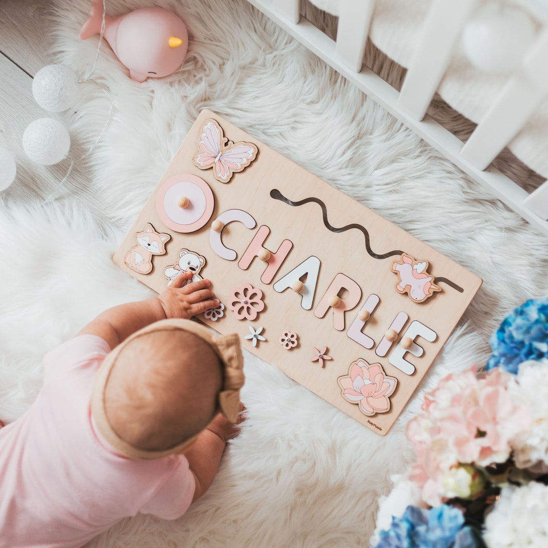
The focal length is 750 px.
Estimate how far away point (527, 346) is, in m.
0.709
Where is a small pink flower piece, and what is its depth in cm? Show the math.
Location: (368, 387)
Opposite edges: (348, 371), (389, 406)
Apparent size = sqrt((389 - 348)**2 + (406 - 371)**2) = 54 px
Real size ~ 6.9 cm
Depth = focal length * real size / apparent size = 750 * 6.9 / 54 = 95.8 cm
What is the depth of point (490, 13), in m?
0.696
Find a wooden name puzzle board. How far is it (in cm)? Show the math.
Location: (300, 272)
Opposite edges: (163, 179), (431, 360)
Apparent size = sqrt((431 - 163)**2 + (360 - 179)**2) = 323 px
Real size ~ 42.0 cm
Depth = focal length * real size / apparent size = 750 * 42.0 / 323 = 97.5 cm
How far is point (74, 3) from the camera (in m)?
1.011
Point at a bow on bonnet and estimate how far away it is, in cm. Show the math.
Location: (230, 374)
Opposite edges: (229, 335), (233, 422)
Apparent size = sqrt((233 - 229)**2 + (422 - 335)**2) = 87 px
Real size ~ 9.0 cm
Depth = focal length * real size / apparent size = 750 * 9.0 / 87 = 77.6 cm
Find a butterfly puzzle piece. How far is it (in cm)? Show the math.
Location: (223, 152)
Opposite edges: (199, 139), (246, 166)
Apparent size = sqrt((246 - 199)**2 + (166 - 139)**2) = 54 px
Real size ~ 7.2 cm
Depth = focal length * real size / apparent size = 750 * 7.2 / 54 = 100.0 cm
